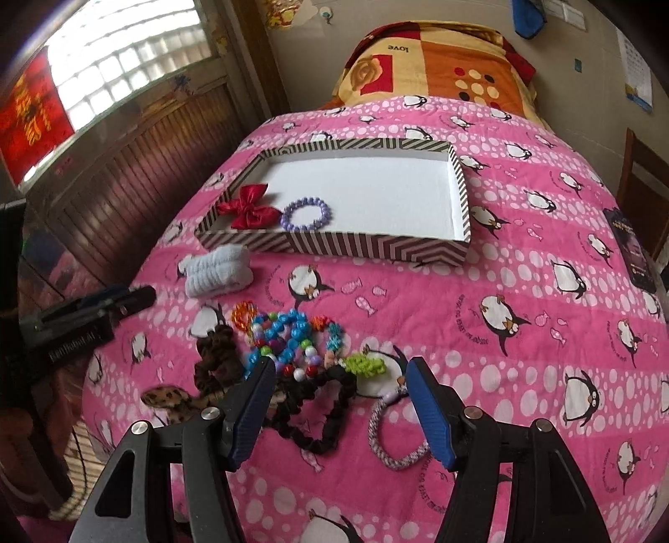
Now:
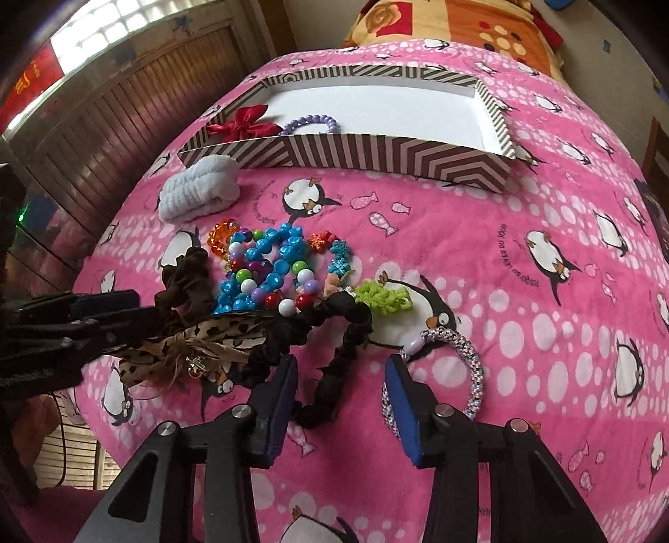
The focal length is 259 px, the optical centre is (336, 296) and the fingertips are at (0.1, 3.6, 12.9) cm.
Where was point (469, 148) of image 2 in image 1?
[432, 238]
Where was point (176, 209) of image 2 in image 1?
[201, 289]
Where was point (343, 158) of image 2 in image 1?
[334, 249]
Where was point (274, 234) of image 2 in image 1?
[286, 318]
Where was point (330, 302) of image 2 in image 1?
[329, 373]
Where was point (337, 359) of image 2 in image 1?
[335, 408]
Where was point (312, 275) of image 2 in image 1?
[316, 350]
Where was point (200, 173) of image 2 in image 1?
[219, 261]
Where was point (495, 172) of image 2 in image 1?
[454, 253]
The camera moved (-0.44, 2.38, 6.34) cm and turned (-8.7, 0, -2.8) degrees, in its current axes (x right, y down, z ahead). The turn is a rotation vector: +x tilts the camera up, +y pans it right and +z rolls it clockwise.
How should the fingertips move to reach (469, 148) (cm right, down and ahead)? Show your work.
Match in image 1: (432, 238)
Lens distortion: too large to triangulate
Depth ≈ 13.9 cm
Right of the camera ≈ 9.1 cm
Down from the camera ≈ -10.2 cm
Offset = (right, down, depth) - fingertips = (9.1, -10.2, 13.9) - (0.1, 3.6, 12.9) = (9.0, -13.8, 1.0) cm
Between the fingers? no
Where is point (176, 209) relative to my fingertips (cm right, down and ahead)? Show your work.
Match in image 1: (201, 289)
Lens distortion: too large to triangulate
Depth ≈ 18.7 cm
Right of the camera ≈ -14.2 cm
Down from the camera ≈ -7.7 cm
Offset = (right, down, depth) - fingertips = (-14.2, -7.7, 18.7) - (0.1, 3.6, 12.9) = (-14.3, -11.3, 5.8) cm
Between the fingers? no
